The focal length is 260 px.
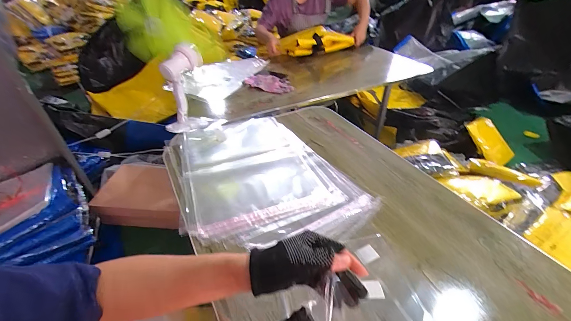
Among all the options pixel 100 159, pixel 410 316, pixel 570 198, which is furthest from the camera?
pixel 100 159

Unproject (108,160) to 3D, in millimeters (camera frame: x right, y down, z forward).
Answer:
(-908, -1, 1351)

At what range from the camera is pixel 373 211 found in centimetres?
59.9

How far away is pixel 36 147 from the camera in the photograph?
1.042 metres

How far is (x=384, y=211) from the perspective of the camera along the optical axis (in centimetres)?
59.8

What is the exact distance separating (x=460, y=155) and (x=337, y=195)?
44.35 inches

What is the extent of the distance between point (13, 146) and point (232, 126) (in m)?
0.868

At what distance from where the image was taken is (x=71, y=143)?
1.244 metres

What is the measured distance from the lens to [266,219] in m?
0.586

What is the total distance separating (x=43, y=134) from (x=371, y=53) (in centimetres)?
173.3

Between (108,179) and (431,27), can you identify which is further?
(431,27)

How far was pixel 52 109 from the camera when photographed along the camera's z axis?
1.278 metres

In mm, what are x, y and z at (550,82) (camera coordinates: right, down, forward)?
(1861, -549, 1857)

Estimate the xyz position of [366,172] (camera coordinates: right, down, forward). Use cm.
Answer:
(21.7, 3.1, 70.8)

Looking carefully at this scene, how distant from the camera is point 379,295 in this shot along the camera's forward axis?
1.484 feet

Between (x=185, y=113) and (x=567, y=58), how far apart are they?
7.859 feet

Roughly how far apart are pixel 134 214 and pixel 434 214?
107.0cm

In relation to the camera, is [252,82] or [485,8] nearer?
[252,82]

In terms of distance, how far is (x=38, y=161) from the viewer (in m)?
1.058

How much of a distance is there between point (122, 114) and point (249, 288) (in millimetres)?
1859

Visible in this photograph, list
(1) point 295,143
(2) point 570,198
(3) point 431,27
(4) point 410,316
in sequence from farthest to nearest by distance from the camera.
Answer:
(3) point 431,27, (2) point 570,198, (1) point 295,143, (4) point 410,316

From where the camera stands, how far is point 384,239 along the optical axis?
1.785ft

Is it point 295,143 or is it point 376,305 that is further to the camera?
point 295,143
